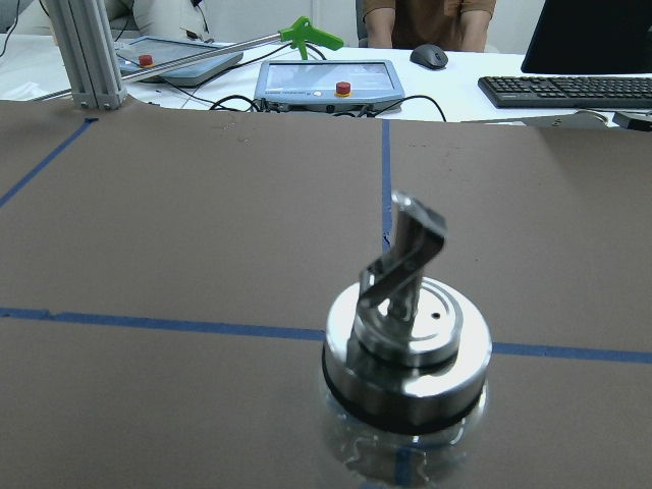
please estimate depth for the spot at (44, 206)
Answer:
48.2 centimeters.
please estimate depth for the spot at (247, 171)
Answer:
54.3 centimeters.
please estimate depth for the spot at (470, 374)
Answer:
13.6 centimeters.
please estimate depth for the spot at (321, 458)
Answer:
28.1 centimeters.
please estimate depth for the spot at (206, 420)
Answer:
29.9 centimeters.
